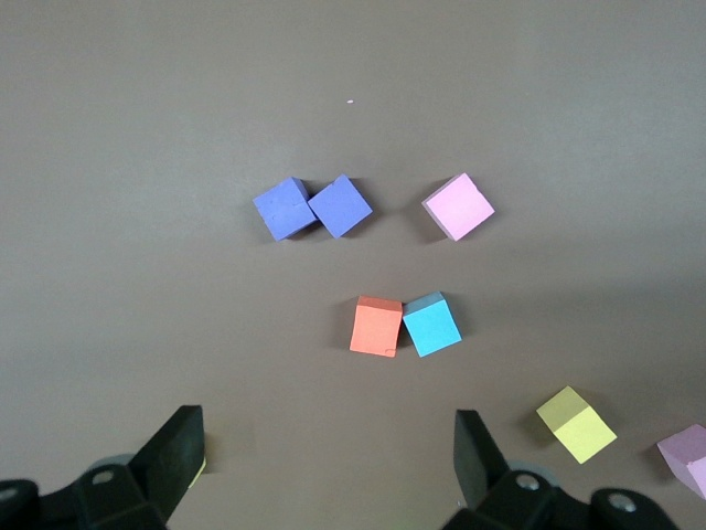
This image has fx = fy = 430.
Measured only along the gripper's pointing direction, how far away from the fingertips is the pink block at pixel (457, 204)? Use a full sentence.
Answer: Measured along the approach axis, the fingertips are short of the pink block at pixel (457, 204) by 0.377 m.
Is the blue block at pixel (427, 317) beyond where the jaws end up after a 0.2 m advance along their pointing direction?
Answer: Yes.
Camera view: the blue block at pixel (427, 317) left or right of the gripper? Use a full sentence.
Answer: To grasp the blue block at pixel (427, 317), the jaws have to slide right.
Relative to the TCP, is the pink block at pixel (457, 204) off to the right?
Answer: Yes.
